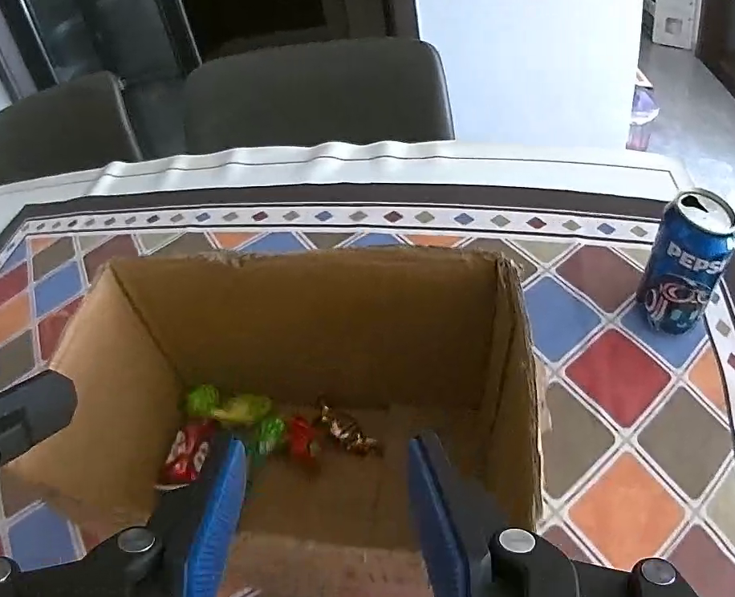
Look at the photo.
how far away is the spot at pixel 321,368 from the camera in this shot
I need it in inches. 12.5
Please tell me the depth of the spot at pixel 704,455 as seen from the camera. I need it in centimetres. 28.6
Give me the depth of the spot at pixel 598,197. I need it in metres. 0.487
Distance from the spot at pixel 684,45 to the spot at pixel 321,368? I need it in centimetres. 358.6
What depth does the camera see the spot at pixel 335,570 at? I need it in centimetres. 16.5
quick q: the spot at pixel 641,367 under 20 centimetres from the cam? No
